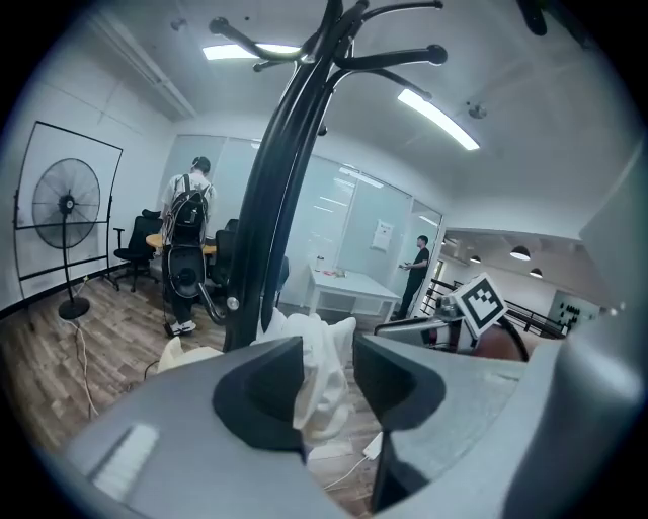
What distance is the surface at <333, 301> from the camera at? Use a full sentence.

By my estimate, the surface at <333, 301> is 2.41 m from the camera.

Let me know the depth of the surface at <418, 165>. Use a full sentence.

The camera sees the surface at <418, 165> at a depth of 2.27 m.

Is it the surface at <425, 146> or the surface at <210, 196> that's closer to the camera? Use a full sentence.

Between the surface at <210, 196> and the surface at <425, 146>, the nearer to the camera turns out to be the surface at <210, 196>.

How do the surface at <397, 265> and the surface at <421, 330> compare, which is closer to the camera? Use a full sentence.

Out of the surface at <397, 265> and the surface at <421, 330>, closest to the camera is the surface at <421, 330>.

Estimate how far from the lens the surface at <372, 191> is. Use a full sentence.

The surface at <372, 191> appears at a camera distance of 2.27 m.

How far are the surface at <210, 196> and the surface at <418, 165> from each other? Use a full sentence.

The real-world distance between the surface at <210, 196> and the surface at <418, 165> is approximately 3.18 m.

